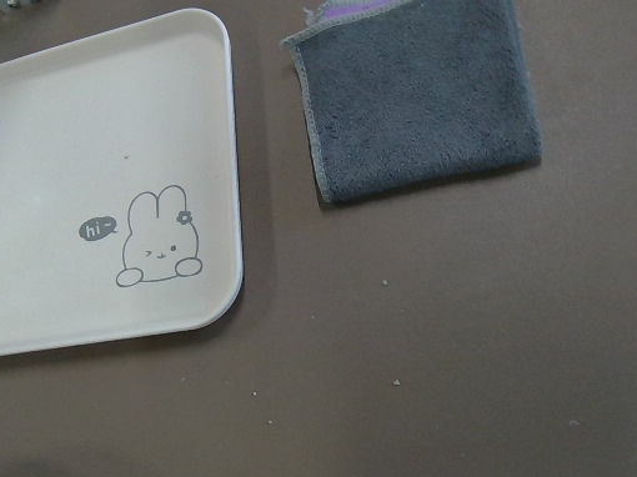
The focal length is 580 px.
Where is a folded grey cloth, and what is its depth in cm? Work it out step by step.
Location: (422, 94)
Opposite edges: (304, 108), (524, 62)
Apparent span = √((524 − 304)² + (108 − 62)²) = 225 px
Actual span ≈ 12.5 cm
Depth = focal length × actual span / apparent span = 580 × 12.5 / 225 = 32.2 cm
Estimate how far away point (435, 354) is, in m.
0.303
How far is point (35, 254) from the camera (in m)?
0.394
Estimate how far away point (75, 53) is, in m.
0.422
